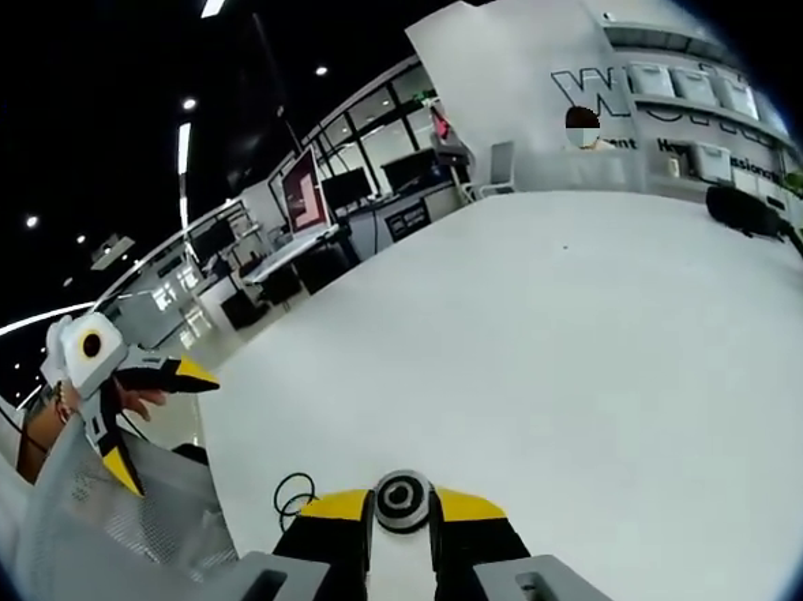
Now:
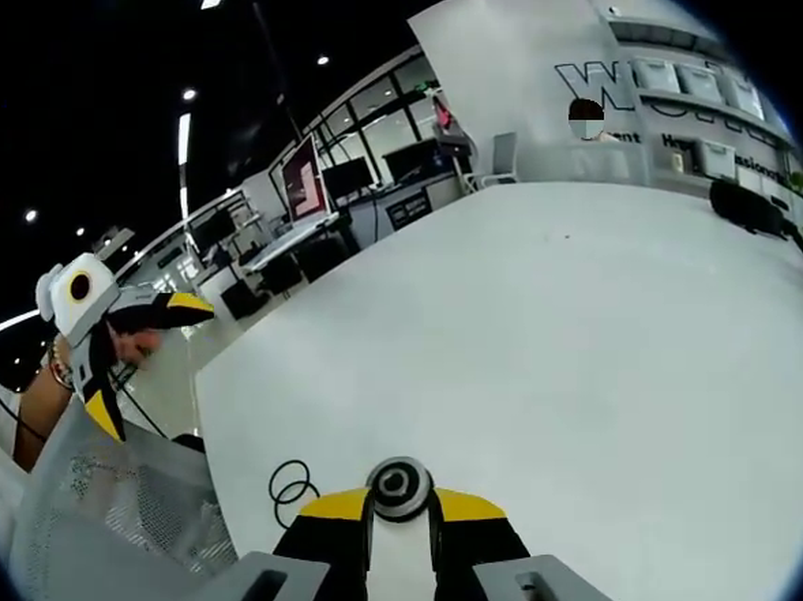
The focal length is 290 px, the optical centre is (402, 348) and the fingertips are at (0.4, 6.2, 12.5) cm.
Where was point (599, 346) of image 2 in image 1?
[597, 356]
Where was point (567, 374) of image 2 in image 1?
[566, 384]
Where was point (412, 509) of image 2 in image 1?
[416, 521]
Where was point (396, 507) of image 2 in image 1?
[400, 519]
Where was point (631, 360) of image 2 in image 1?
[629, 369]
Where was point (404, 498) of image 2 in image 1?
[408, 510]
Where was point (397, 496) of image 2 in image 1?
[402, 509]
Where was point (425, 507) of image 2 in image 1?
[428, 518]
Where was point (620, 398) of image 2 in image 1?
[618, 407]
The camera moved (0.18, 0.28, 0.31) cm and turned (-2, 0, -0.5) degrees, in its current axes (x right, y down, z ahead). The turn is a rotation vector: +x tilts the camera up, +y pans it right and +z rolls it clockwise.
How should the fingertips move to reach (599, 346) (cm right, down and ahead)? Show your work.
In image 1: (597, 356)
Lens distortion: too large to triangulate
Depth by eye ≈ 21.2 cm
Right of the camera ≈ 17.3 cm
Down from the camera ≈ -0.2 cm
From the fingertips = (right, down, depth) - fingertips = (17.3, -0.2, 21.2) - (0.4, 6.2, 12.5) = (16.9, -6.4, 8.7) cm
If I closed now, would that point be between the fingertips? no
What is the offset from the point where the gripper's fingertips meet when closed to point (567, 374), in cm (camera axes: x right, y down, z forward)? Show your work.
In image 1: (566, 384)
Lens distortion: too large to triangulate
Depth by eye ≈ 20.4 cm
Right of the camera ≈ 13.2 cm
Down from the camera ≈ 2.0 cm
From the fingertips = (right, down, depth) - fingertips = (13.2, 2.0, 20.4) - (0.4, 6.2, 12.5) = (12.8, -4.2, 7.9) cm
If I closed now, would that point be between the fingertips? no
